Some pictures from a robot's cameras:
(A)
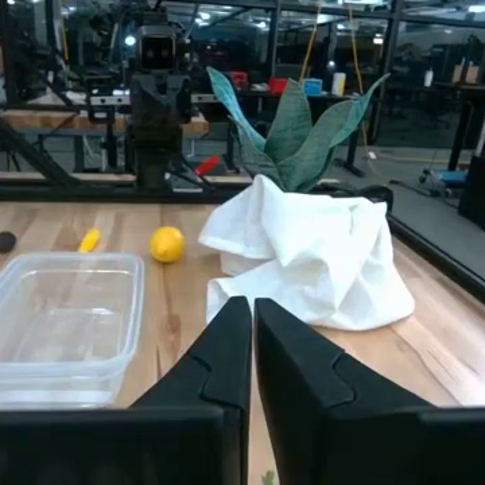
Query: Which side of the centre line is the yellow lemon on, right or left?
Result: Left
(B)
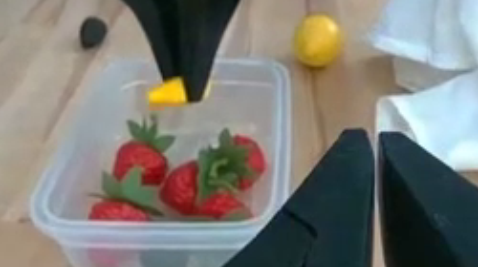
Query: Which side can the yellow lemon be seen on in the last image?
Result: Right
